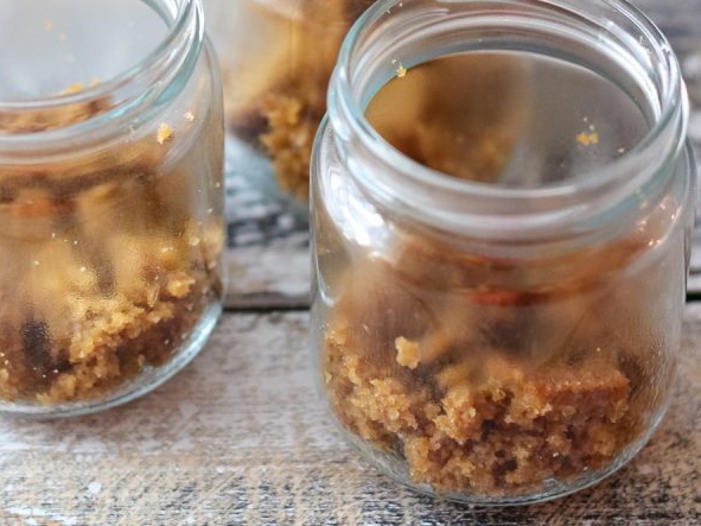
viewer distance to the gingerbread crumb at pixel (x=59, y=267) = 40 centimeters
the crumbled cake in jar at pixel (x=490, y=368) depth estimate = 39 centimeters
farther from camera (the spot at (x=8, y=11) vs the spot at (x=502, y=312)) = the spot at (x=8, y=11)
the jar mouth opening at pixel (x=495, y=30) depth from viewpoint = 43 centimeters
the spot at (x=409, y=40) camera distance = 42 centimeters
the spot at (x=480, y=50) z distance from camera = 43 centimeters
